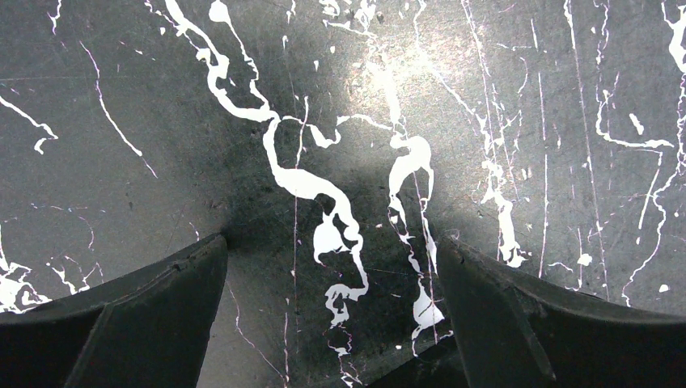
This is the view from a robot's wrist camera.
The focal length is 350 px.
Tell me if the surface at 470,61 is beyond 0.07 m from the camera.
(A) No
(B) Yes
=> B
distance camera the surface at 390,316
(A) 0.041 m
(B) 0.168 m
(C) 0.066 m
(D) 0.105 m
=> B
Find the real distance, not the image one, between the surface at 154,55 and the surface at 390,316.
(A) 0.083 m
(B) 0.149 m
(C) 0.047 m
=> B
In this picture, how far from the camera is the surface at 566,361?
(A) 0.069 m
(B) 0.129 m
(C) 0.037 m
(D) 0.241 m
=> A
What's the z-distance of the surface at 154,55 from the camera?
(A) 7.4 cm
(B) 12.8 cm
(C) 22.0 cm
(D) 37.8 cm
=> B
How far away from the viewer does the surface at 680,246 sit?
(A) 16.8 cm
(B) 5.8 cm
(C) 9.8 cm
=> A
